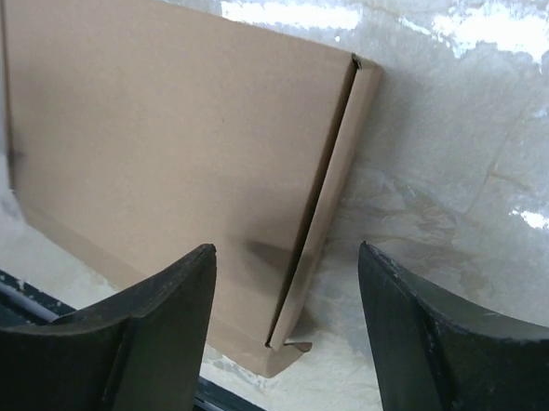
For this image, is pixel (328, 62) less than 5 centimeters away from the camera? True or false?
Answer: False
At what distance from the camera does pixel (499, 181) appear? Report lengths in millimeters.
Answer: 135
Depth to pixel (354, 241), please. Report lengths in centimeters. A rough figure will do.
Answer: 17
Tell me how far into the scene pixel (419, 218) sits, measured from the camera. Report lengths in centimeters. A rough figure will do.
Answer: 15
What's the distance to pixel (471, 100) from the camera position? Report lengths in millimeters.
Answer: 132
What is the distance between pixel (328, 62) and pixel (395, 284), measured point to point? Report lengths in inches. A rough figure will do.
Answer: 3
